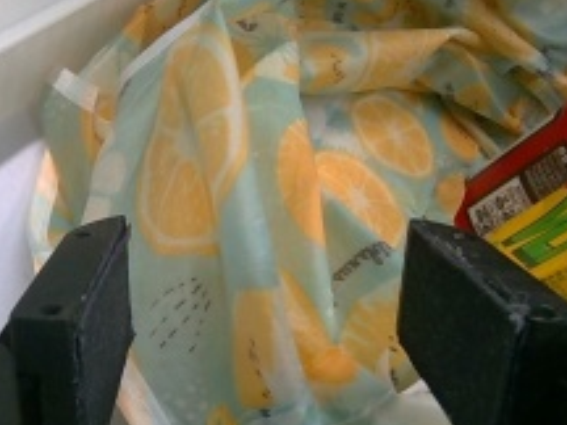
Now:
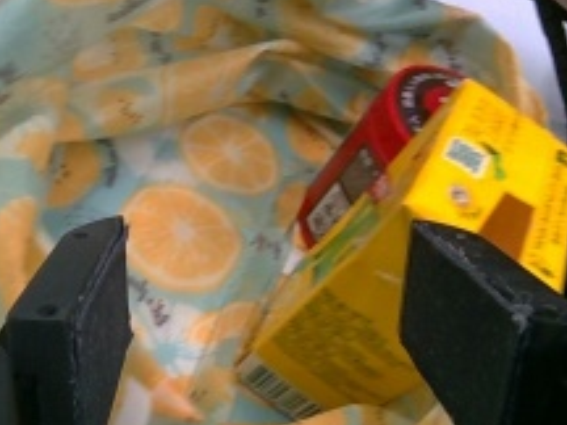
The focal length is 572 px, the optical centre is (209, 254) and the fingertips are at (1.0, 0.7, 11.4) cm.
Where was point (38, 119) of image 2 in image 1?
[290, 51]
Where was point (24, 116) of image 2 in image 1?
[280, 45]
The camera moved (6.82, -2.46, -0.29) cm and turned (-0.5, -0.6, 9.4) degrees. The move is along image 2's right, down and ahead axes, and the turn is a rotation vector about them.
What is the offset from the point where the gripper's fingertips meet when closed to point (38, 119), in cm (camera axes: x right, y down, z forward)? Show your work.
Match in image 1: (290, 51)
Lens distortion: small
Corrected for the turn = (290, 51) rotated by (0.5, 0.6, -9.4) degrees = (262, 34)
Shift in x = 262 - 38 = 224 px
Pixels from centre = 262 - 209 = 53 px
Depth = (focal length × move right - pixels from centre × move ahead) / shift = (572 × 6.82 - 53 × (-0.29)) / 224 = (3901.04 - (-15.37)) / 224 = 3916.41 / 224 = 17.5 cm
Right of the camera = (x - centre x) × depth / focal length = (38 - 209) × 17.5 / 572 = -5.2 cm
Down from the camera = (y - centre y) × depth / focal length = (119 - 254) × 17.5 / 572 = -4.1 cm
Offset = (right, down, depth) - fingertips = (-5.2, -4.1, 17.5) - (1.0, 0.7, 11.4) = (-6.2, -4.8, 6.1) cm
Would closing now pinch that exact spot? no
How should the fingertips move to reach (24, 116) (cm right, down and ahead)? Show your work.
Match in image 1: (280, 45)
Lens distortion: small
Corrected for the turn = (280, 45) rotated by (0.5, 0.6, -9.4) degrees = (251, 30)
Shift in x = 251 - 24 = 227 px
Pixels from centre = 251 - 209 = 42 px
Depth = (focal length × move right - pixels from centre × move ahead) / shift = (572 × 6.82 - 42 × (-0.29)) / 227 = (3901.04 - (-12.18)) / 227 = 3913.22 / 227 = 17.2 cm
Right of the camera = (x - centre x) × depth / focal length = (24 - 209) × 17.2 / 572 = -5.6 cm
Down from the camera = (y - centre y) × depth / focal length = (116 - 254) × 17.2 / 572 = -4.1 cm
Offset = (right, down, depth) - fingertips = (-5.6, -4.1, 17.2) - (1.0, 0.7, 11.4) = (-6.6, -4.8, 5.8) cm
Would closing now pinch that exact spot? no
